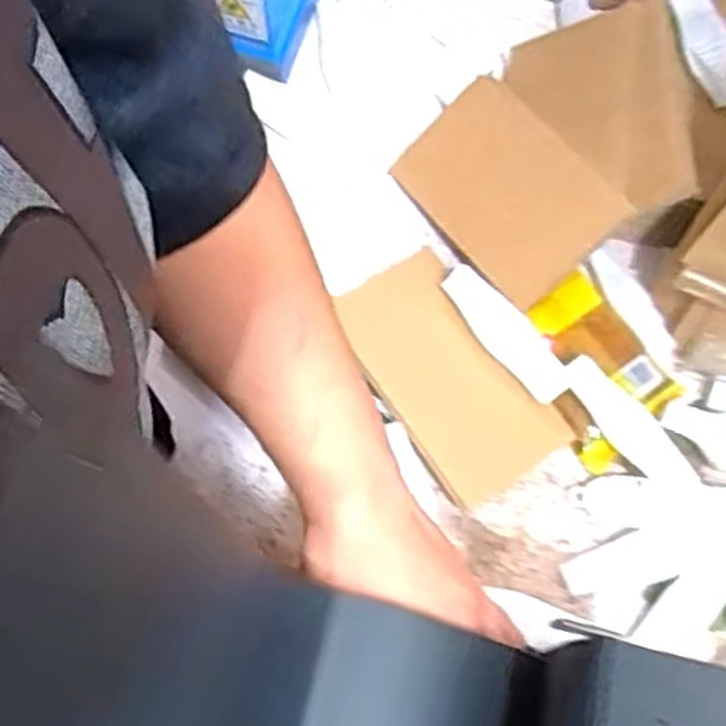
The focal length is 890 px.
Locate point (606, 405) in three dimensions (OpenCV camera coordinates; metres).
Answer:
(0.136, 0.024, 0.496)

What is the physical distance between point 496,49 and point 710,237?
0.722 ft

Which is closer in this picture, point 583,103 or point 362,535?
point 362,535

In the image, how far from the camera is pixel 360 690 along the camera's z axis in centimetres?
33.8

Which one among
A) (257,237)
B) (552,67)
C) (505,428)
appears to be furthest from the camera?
(552,67)

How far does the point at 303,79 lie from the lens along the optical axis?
1.960ft

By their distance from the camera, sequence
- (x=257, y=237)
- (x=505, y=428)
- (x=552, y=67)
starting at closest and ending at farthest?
(x=257, y=237), (x=505, y=428), (x=552, y=67)

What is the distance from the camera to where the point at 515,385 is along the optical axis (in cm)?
50.3

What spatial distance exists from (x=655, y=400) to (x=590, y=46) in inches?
8.52

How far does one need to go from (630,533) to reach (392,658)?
19.8 centimetres

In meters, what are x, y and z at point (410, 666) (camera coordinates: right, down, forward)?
(0.019, 0.117, 0.339)

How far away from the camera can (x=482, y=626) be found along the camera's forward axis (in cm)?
35.9

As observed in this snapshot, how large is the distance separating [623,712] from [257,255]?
201 mm

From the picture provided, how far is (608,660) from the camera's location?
27.7cm

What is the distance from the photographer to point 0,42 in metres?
0.201

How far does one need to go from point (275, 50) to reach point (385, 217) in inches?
4.83

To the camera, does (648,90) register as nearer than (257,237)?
No

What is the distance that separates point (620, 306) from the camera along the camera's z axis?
1.750ft

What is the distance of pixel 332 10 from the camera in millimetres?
615

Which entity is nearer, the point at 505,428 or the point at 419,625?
the point at 419,625

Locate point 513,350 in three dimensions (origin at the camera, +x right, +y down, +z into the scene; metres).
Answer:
(0.085, -0.007, 0.501)

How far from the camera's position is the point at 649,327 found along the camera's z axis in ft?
1.736

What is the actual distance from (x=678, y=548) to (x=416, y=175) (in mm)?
270
